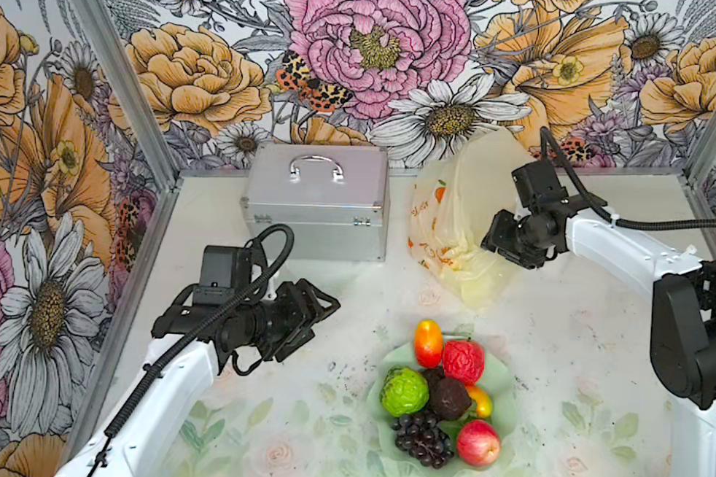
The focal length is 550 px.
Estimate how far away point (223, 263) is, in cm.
65.8
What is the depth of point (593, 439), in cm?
86.3
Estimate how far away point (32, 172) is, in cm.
83.5
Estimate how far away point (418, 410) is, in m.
0.821
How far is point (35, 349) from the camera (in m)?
0.838
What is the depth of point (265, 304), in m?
0.732
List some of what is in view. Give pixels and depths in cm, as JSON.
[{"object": "red pink apple", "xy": [477, 438], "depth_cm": 76.5}, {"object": "crinkled red fruit", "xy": [463, 359], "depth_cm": 85.1}, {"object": "green bumpy fruit", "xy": [403, 389], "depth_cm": 80.7}, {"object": "dark brown fruit", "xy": [450, 400], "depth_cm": 80.4}, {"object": "small yellow orange mango", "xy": [483, 403], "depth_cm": 84.4}, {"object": "orange red mango", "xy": [429, 332], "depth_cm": 87.0}]
